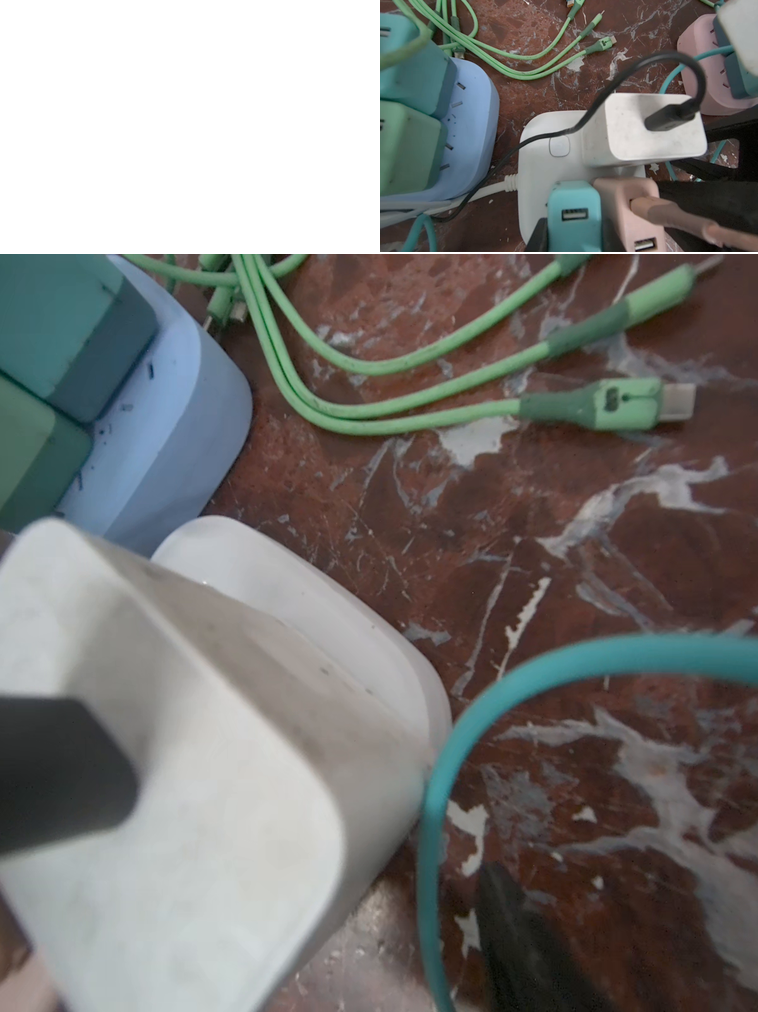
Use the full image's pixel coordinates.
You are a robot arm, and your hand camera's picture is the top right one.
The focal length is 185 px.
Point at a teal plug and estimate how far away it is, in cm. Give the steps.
Pixel: (573, 203)
Edge pixels: (547, 235), (602, 234)
Apparent size = sqrt((602 - 547)^2 + (235 - 234)^2) = 55 px
True size: about 2.4 cm
Distance from the camera = focal length * true size / apparent size = 185 * 2.4 / 55 = 8.1 cm
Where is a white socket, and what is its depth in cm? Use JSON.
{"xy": [535, 166], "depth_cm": 13.2}
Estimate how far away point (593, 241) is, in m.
0.08
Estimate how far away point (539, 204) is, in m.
0.13
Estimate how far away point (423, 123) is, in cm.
10.0
